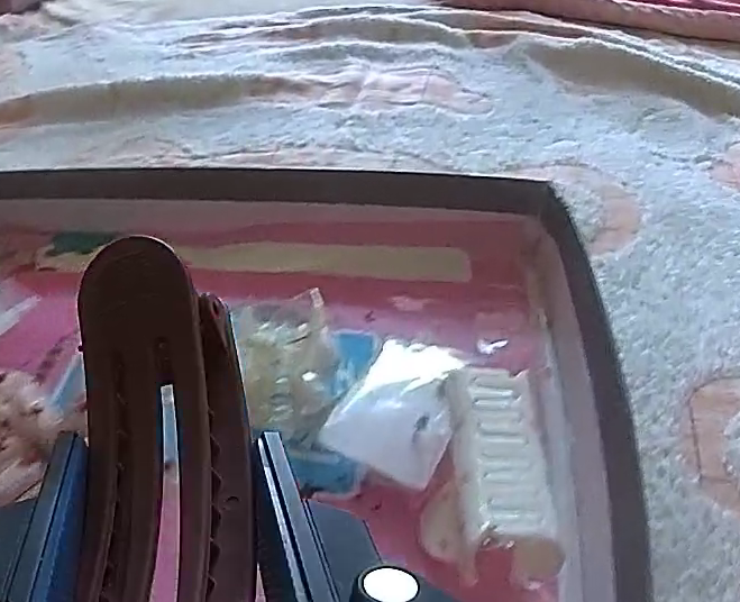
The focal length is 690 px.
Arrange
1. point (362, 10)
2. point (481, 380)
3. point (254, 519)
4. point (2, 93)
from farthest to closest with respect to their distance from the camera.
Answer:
point (362, 10)
point (2, 93)
point (481, 380)
point (254, 519)

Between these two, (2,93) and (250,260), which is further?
(2,93)

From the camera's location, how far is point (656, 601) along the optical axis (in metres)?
0.19

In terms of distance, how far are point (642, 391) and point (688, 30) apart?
0.55 meters

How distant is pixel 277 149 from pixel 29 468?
0.29 m

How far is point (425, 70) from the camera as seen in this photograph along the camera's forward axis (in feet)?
1.75

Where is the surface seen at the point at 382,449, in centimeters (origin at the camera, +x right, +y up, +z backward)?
(0.5, -4.7, -21.9)

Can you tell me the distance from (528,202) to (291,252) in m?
0.12

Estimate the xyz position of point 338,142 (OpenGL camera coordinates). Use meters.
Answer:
(-0.018, 0.101, -0.437)

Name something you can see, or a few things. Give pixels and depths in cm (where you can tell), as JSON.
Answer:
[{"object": "dark red hair clip", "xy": [158, 511]}, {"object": "shallow tray", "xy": [619, 445], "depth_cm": 20.1}]

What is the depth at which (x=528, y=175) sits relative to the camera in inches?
15.99

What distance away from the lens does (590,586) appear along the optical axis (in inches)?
7.34

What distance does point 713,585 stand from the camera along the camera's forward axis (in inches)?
7.47

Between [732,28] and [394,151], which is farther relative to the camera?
[732,28]

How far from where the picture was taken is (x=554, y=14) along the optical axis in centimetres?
64.6

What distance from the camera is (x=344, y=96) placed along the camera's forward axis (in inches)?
19.52

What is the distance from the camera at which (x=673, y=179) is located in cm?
40.2

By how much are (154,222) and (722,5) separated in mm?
697
